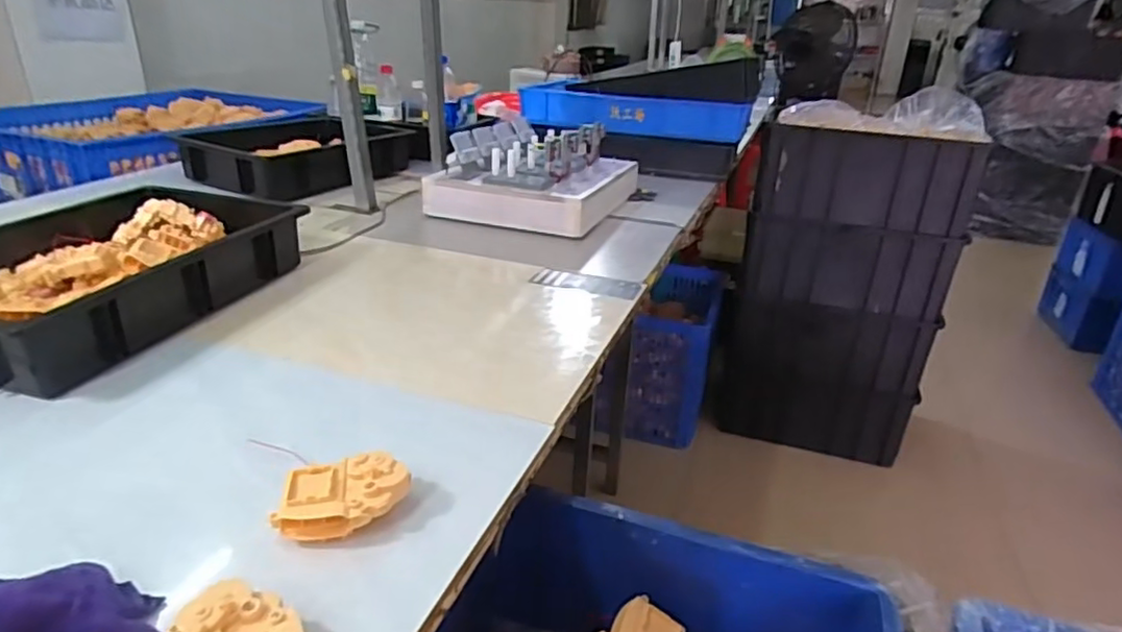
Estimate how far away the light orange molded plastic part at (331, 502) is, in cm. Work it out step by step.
Endpoints: (269, 514), (411, 482)
Physical span ≈ 11.5 cm
Apparent span = √((411 − 269)² + (514 − 482)²) = 146 px
Focal length ≈ 660 px
Depth = focal length × physical span ÷ apparent span = 660 × 11.5 ÷ 146 = 52.0 cm
